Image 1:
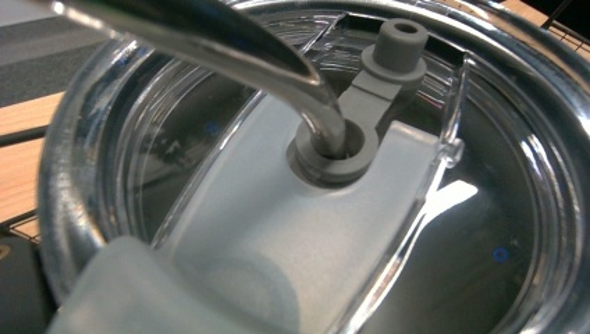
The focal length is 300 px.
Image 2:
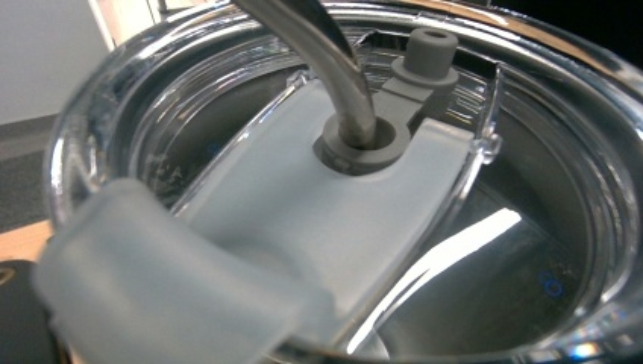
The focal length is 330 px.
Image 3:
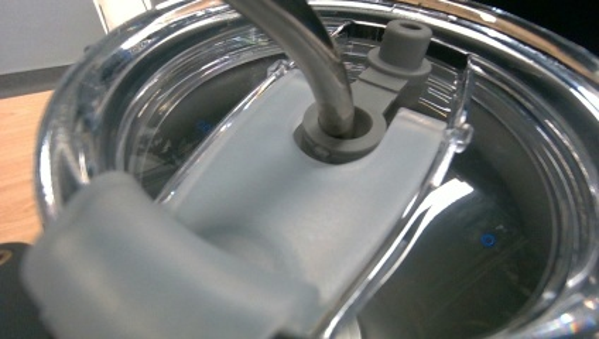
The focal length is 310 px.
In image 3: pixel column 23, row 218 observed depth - 26.6 cm
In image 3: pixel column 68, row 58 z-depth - 147.7 cm
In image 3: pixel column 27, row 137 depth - 33.6 cm
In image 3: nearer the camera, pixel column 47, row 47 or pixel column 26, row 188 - Pixel column 26, row 188
